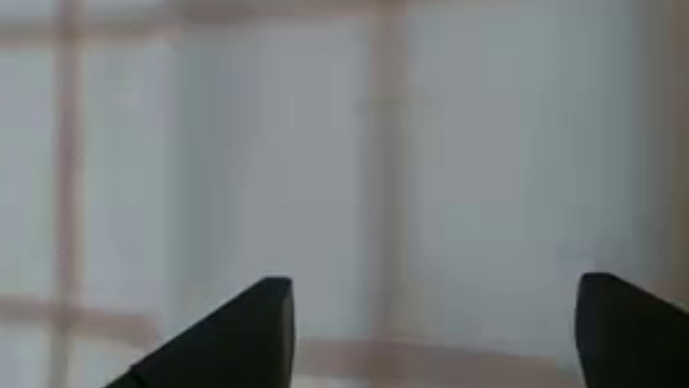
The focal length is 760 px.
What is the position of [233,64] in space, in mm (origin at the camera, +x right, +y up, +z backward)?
(-24, 28, -165)

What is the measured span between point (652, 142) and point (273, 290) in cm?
7.3

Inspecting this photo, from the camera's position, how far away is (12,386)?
7.73 inches

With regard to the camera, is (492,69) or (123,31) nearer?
(492,69)

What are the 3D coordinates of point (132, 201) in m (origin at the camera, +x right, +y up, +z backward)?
(-0.049, -0.002, -0.178)

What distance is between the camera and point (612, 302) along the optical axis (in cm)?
9.5

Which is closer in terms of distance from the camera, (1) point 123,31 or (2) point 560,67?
(2) point 560,67

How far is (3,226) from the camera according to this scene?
0.20 meters

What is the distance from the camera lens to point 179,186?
6.81 inches

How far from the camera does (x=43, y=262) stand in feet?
0.62

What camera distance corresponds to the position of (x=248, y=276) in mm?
167

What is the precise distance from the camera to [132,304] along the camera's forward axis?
18.0 cm

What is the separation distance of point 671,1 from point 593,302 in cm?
5.9

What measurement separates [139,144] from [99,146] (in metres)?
0.01

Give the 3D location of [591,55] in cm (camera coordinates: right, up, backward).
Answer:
(4.4, 2.5, -13.3)

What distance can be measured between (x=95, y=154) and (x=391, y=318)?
8.2 centimetres

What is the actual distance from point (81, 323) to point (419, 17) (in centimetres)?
10.9

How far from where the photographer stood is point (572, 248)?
137 millimetres

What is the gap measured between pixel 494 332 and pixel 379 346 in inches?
0.95

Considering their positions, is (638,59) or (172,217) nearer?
(638,59)

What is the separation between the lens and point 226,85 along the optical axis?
16.7 cm
